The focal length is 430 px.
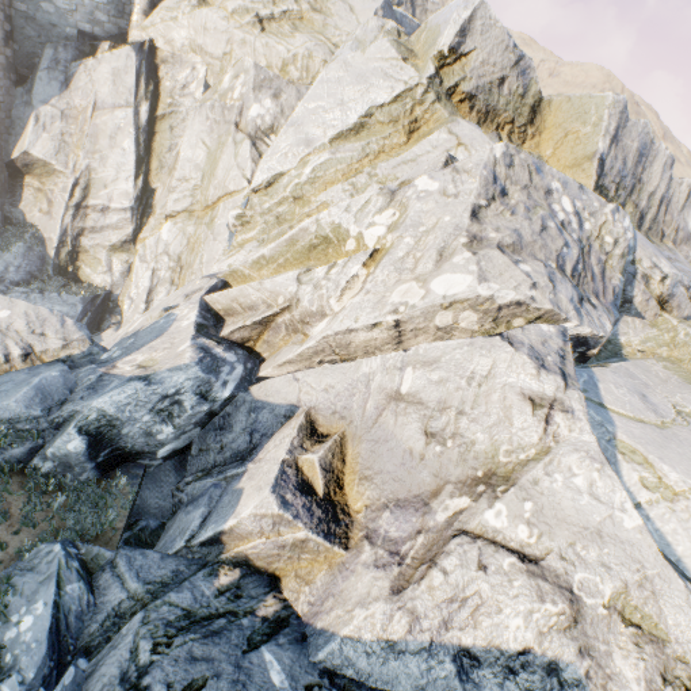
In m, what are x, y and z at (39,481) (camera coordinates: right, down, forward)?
(-5.33, 2.41, 7.97)

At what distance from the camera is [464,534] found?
490 cm

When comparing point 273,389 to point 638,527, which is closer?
point 638,527

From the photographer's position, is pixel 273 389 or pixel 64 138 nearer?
pixel 273 389

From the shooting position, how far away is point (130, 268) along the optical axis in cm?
2430

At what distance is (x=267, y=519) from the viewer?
5.86m

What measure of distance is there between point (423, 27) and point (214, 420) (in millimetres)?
18462

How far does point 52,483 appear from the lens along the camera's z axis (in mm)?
7957

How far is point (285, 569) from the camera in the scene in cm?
591

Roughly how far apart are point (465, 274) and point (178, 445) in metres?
6.57

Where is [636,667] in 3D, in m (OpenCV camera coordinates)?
(2.77, 3.06, 3.79)

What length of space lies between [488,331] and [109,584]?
24.9 ft

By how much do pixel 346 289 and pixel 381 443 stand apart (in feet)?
11.8

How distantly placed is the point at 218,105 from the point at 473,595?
22.0 metres

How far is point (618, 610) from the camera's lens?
4.15 m

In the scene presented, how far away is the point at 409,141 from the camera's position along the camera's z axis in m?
16.4

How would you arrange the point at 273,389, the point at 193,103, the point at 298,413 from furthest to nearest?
1. the point at 193,103
2. the point at 273,389
3. the point at 298,413

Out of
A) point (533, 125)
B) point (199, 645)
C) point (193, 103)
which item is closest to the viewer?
point (199, 645)

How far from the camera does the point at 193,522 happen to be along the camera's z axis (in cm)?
694

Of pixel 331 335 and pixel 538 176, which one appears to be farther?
pixel 538 176

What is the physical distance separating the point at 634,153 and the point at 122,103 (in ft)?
81.7

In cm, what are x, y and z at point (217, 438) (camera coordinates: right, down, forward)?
(-252, 187, 881)

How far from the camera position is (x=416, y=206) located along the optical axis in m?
9.54
